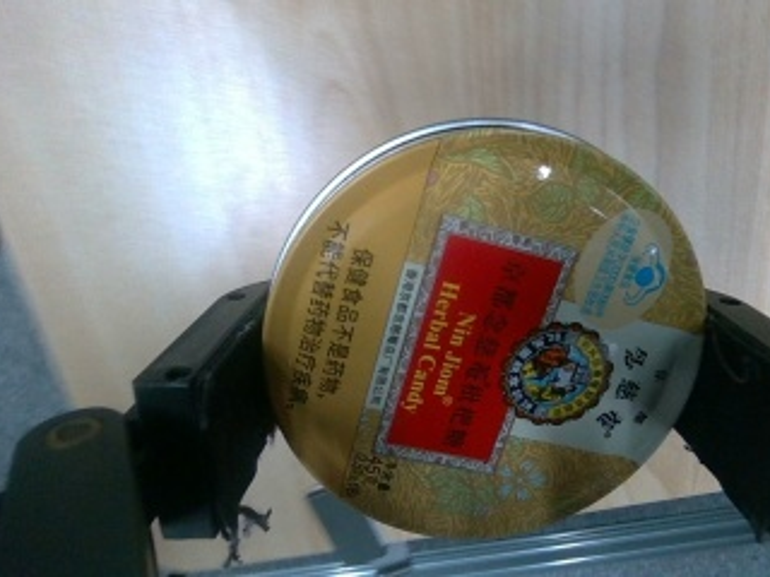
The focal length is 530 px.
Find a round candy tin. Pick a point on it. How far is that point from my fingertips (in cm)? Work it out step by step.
Where the fingertips would meet: pixel (461, 318), depth ≈ 11.2 cm
Round candy tin: pixel (487, 313), depth ≈ 7.7 cm
Ahead = object depth - fingertip depth = 7.7 - 11.2 = -3.5 cm
Right of the fingertips ≈ 0.1 cm
Down from the fingertips ≈ -0.3 cm
Total distance = √(ahead² + right² + down²) = √((-3.5)² + 0.1² + (-0.3)²) = 3.5 cm
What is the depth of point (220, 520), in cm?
7.1
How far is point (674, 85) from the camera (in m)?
0.18
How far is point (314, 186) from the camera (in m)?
0.18
